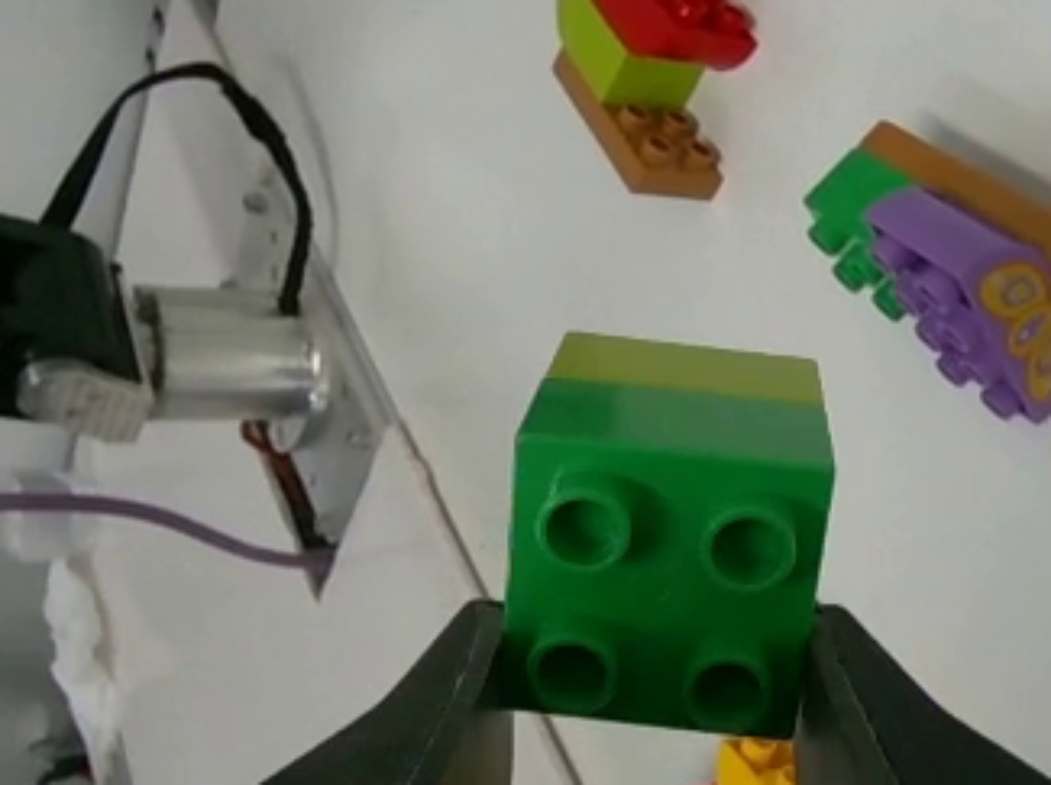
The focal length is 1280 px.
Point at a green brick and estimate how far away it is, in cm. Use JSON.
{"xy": [616, 75], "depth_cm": 38.6}
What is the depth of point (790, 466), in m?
0.123
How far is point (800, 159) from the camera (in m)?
0.368
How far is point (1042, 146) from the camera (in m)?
0.302
